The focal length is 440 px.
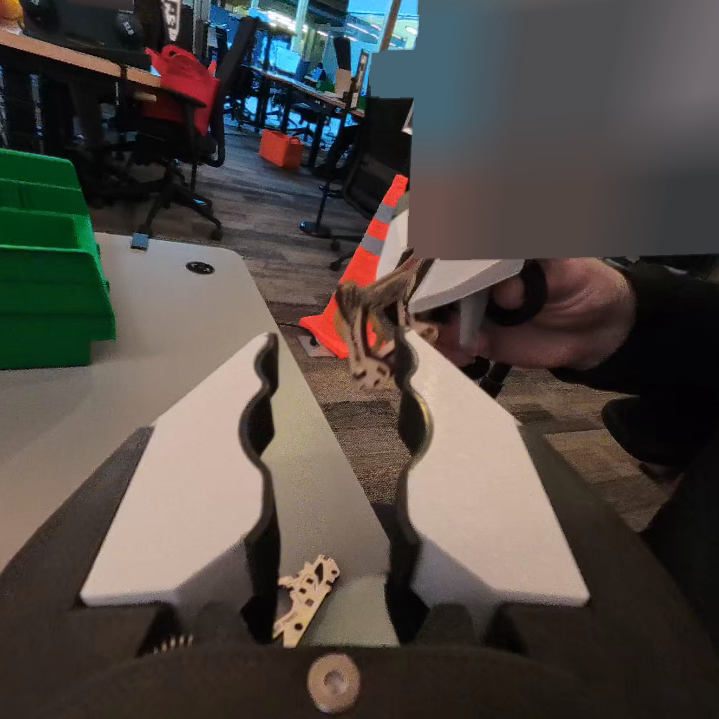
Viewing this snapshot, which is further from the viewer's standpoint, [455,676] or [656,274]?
[656,274]

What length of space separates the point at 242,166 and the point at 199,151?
7.364 feet

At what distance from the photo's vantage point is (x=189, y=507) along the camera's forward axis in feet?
0.236

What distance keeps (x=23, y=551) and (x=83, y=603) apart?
16 millimetres

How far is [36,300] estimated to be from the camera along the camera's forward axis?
0.930ft

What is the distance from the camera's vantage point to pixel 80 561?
0.063 metres

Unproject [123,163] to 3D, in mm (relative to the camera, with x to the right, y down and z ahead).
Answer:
(-1706, -1398, 3122)

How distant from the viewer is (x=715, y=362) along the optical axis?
0.291 metres

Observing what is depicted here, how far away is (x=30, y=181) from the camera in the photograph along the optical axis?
406mm

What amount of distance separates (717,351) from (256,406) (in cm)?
31.2

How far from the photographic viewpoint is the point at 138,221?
2343 mm

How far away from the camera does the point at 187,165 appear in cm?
355.4

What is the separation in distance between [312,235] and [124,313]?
2.784 meters

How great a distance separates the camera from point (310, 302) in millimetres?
2175

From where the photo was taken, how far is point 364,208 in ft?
8.534

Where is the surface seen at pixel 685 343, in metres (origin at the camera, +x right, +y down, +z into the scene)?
(0.203, -0.009, 0.285)

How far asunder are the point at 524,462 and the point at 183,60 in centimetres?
248.8

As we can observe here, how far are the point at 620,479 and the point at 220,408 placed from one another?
1972mm

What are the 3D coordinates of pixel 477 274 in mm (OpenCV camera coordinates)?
(45, -32, 173)
